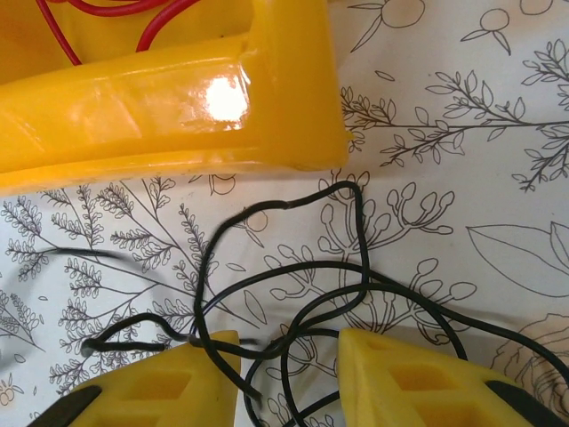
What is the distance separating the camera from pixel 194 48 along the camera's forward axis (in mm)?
61

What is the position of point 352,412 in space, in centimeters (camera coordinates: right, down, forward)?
(1.6, 4.8, 8.3)

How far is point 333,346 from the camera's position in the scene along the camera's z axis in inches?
3.73

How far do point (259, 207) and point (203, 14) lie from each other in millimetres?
64

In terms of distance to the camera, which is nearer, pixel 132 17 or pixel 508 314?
pixel 508 314

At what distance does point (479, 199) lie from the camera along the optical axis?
8.4 centimetres

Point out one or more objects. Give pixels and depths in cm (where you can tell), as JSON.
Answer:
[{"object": "yellow bin", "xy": [179, 98], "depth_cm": 6.6}, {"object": "black cable", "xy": [361, 242]}]

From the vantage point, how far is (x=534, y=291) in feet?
0.261

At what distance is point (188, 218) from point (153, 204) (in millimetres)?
15

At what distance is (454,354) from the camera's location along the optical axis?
3.34 inches

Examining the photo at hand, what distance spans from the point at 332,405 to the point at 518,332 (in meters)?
0.050

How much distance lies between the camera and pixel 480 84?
0.085 m

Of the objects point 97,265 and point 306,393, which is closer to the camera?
point 306,393

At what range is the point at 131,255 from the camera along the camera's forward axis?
0.120 m

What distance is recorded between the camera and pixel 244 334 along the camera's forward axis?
10.4 centimetres

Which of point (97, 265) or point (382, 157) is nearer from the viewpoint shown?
point (382, 157)

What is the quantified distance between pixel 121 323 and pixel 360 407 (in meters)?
0.087

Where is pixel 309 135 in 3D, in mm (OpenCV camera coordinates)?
(4, -14, 63)
